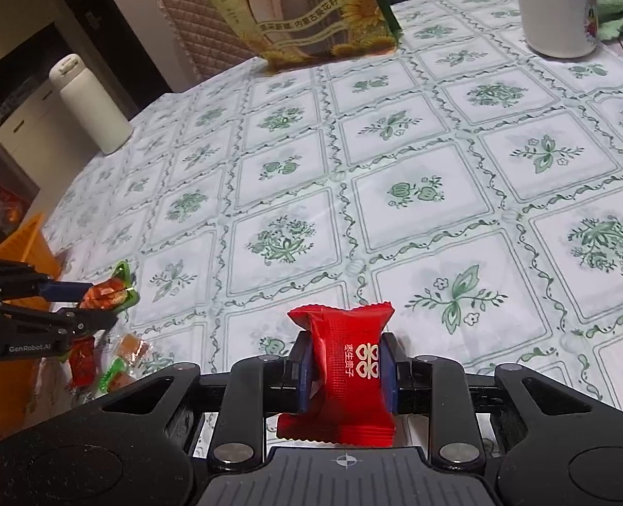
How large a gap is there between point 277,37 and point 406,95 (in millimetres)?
202

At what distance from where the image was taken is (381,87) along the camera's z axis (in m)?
0.353

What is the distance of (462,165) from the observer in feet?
0.817

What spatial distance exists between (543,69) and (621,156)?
133 millimetres

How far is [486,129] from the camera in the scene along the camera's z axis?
0.260 m

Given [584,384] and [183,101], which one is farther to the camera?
[183,101]

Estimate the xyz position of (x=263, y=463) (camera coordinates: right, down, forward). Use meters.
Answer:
(-0.009, 0.035, 0.057)

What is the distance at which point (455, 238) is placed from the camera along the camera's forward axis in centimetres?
21.7

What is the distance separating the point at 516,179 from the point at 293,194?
16.5 cm

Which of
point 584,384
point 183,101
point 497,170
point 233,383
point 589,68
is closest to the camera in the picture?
point 233,383

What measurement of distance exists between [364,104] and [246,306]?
0.218 meters

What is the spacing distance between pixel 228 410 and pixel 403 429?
4.38 inches

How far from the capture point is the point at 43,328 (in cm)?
22.1

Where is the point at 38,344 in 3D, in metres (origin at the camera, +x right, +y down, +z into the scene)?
(-0.190, 0.063, 0.212)

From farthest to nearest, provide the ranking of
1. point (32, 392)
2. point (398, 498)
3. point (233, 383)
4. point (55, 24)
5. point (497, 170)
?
point (55, 24) → point (32, 392) → point (497, 170) → point (233, 383) → point (398, 498)

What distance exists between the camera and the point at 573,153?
0.702ft

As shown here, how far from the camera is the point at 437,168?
0.840ft

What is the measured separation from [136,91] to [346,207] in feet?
10.841

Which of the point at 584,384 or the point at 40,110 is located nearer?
the point at 584,384

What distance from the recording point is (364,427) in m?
0.116

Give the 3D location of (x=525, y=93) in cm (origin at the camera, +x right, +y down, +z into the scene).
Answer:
(17.8, -13.6, 26.9)

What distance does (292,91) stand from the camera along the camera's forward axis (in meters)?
0.421

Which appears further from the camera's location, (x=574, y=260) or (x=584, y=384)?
(x=574, y=260)
